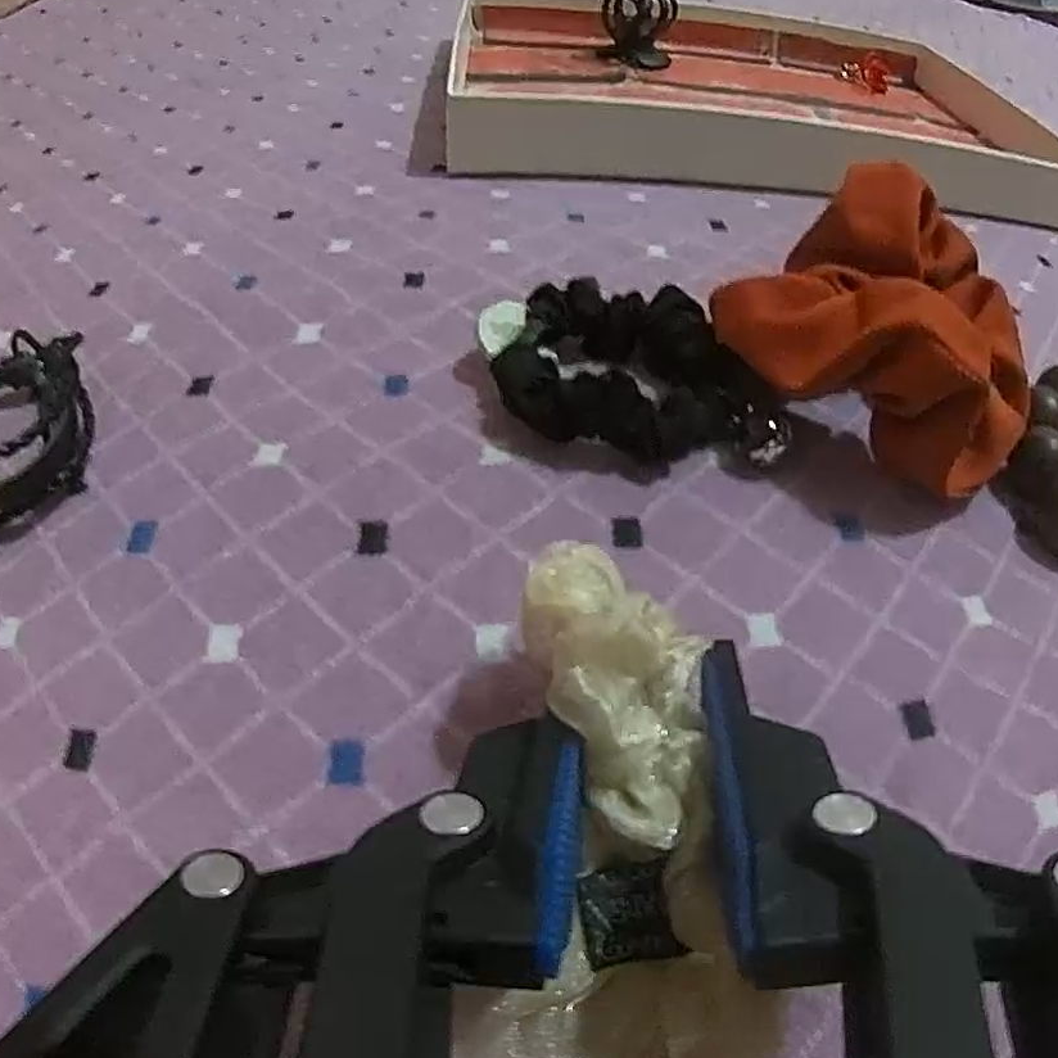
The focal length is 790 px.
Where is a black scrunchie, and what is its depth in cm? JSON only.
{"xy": [715, 399], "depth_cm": 19.2}
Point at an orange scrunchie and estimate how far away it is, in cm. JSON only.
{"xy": [880, 307], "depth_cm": 17.5}
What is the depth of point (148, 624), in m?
0.134
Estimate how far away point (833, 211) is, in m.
0.204
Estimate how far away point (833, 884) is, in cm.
6.8
